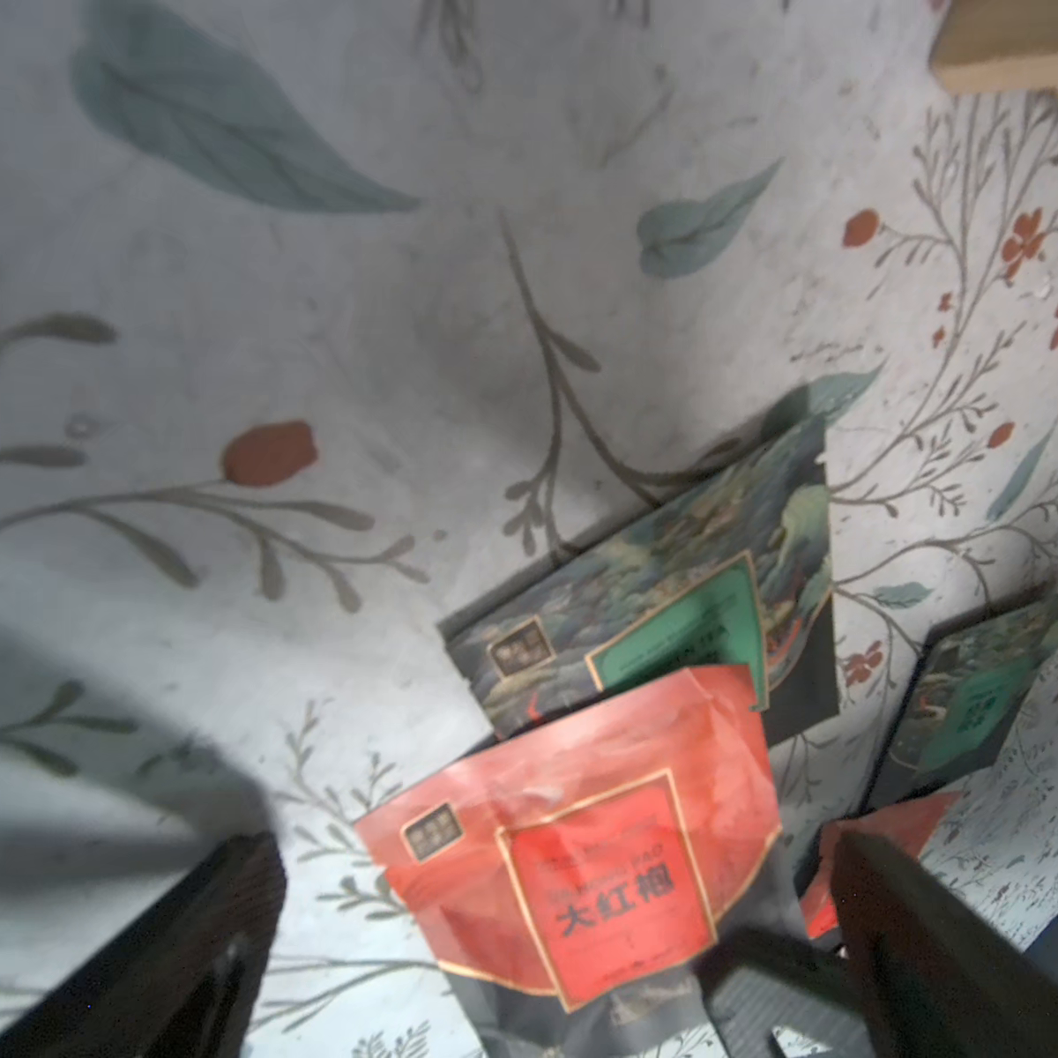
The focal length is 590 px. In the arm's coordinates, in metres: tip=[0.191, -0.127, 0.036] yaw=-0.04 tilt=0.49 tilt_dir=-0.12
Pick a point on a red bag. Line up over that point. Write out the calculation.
Red bag: pixel (577, 857)
Where the gripper would land: (499, 766)
Offset right in the image ≈ 0.012 m
Offset up in the image ≈ -0.023 m
Image right, in the arm's axes = (cos(yaw), sin(yaw)) = (cos(-0.04), sin(-0.04)) = (0.999, -0.040)
Image up, in the arm's axes = (-sin(yaw), cos(yaw)) = (0.040, 0.999)
Move = offset right · image right + offset up · image up = 0.012 · (0.999, -0.040) + (-0.023) · (0.040, 0.999) = (0.011, -0.023) m
Target = tip + move = (0.191, -0.127) + (0.011, -0.023) = (0.202, -0.150) m
Length of the move = √(0.011² + (-0.023)²) = 0.025 m
Already lined up (within 0.02 m)? 0.025 ≥ 0.02, so no
